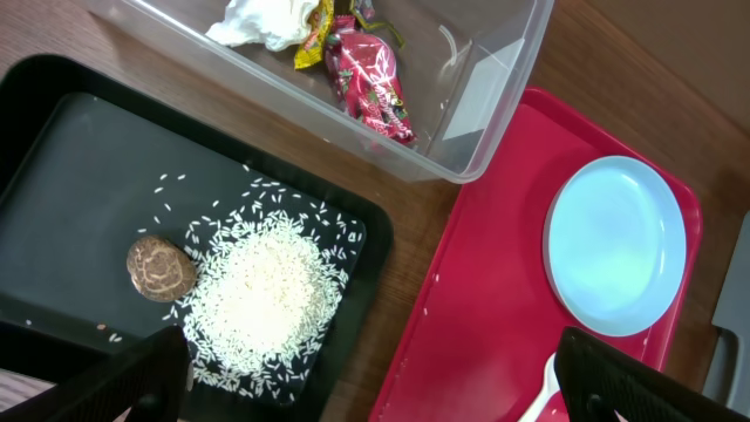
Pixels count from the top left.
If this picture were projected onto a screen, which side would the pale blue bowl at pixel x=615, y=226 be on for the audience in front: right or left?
right
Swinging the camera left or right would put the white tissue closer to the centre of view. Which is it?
left
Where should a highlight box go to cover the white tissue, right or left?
left
